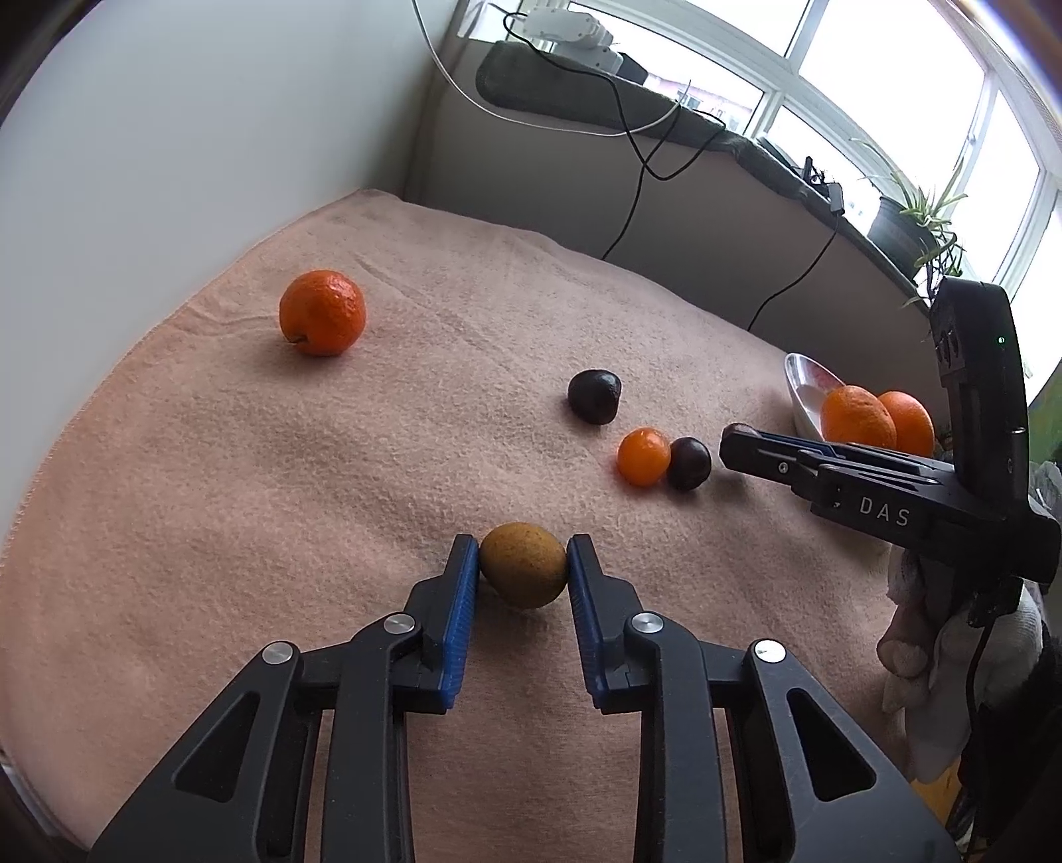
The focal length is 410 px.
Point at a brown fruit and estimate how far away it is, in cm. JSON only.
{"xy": [522, 558], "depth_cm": 11.0}
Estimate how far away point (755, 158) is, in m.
0.344
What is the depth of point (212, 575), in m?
0.090
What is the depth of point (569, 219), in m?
0.436
